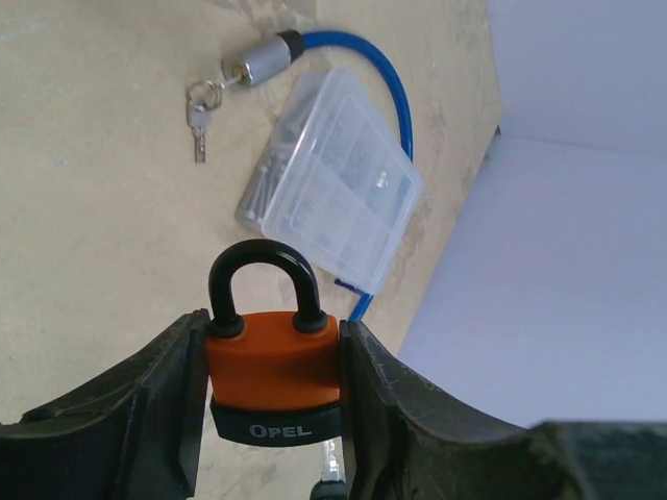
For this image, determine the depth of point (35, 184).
21.1 centimeters
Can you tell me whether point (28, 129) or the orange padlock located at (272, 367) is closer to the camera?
the orange padlock located at (272, 367)
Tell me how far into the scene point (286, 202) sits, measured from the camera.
31.8 centimeters
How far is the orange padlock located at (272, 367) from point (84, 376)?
19.4 centimeters
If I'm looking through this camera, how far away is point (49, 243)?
22.4 centimeters
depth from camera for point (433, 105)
55.9 centimeters
